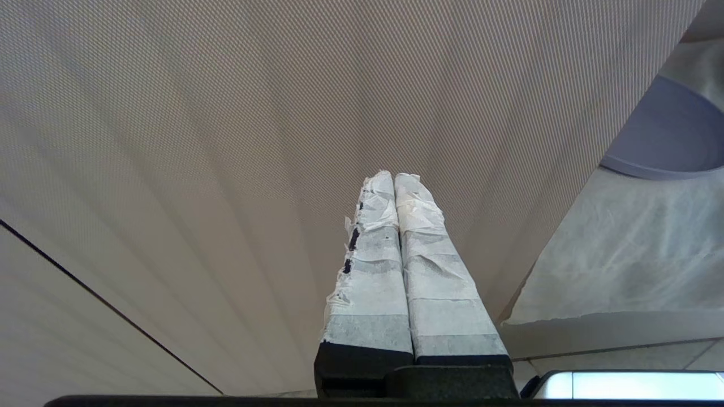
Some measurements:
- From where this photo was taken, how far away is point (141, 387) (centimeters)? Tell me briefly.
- 57.0cm or so.
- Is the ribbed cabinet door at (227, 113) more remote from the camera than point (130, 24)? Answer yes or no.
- Yes
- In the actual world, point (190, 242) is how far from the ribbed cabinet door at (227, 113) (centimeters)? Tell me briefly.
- ~13.2cm
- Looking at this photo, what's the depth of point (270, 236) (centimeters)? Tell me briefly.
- Looks like 28.9cm.
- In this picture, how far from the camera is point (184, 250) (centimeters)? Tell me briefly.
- Its depth is about 29.6cm.
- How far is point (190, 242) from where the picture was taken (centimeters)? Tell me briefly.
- Roughly 28.8cm from the viewpoint.
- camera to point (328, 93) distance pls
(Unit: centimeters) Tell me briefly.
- Looks like 19.6cm.
